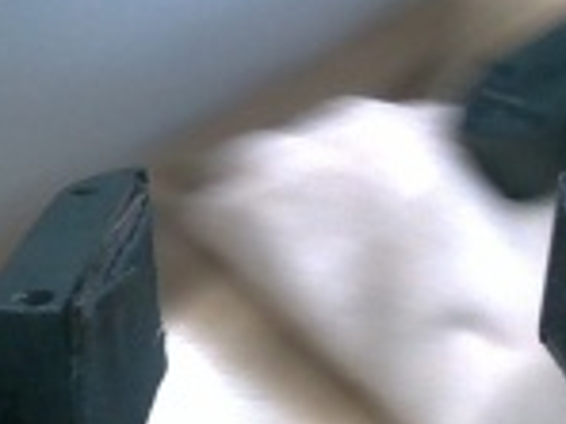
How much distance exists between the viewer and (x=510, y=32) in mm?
214

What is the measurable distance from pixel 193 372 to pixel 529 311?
5.9 centimetres

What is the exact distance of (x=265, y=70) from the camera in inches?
7.05

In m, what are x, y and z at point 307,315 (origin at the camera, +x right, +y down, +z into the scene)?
(0.004, 0.018, 0.142)

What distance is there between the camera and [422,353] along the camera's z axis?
0.134 metres

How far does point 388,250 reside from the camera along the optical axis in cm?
13.6

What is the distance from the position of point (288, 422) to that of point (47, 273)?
0.249ft

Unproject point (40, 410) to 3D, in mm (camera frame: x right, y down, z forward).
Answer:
(-22, 18, 75)

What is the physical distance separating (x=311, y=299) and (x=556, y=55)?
5.8cm

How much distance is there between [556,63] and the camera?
5.40 inches

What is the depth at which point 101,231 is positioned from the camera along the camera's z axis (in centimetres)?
8.7

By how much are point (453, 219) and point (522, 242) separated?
1.3 cm

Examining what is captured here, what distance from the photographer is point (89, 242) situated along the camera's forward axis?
0.277 feet

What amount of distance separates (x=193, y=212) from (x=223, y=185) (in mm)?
11

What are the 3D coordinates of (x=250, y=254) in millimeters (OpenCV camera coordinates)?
(-6, 7, 144)

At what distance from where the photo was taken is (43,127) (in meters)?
0.133

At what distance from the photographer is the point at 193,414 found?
0.142 meters

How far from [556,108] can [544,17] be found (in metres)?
0.098

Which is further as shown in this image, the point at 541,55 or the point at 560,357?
the point at 541,55
